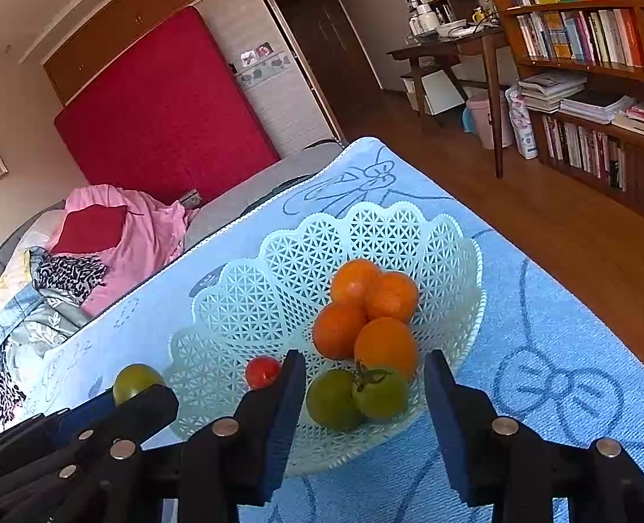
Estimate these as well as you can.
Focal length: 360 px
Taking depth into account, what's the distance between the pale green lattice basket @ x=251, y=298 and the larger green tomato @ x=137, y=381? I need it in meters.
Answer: 0.155 m.
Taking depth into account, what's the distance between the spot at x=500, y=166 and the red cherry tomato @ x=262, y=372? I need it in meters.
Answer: 1.796 m.
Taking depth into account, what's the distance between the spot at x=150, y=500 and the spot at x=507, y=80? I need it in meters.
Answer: 2.126 m.
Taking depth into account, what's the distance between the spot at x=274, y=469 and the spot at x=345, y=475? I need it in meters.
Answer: 0.116 m.
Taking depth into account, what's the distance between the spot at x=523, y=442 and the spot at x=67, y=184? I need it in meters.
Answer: 3.661 m.
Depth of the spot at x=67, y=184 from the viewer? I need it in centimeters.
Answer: 265.6 cm.
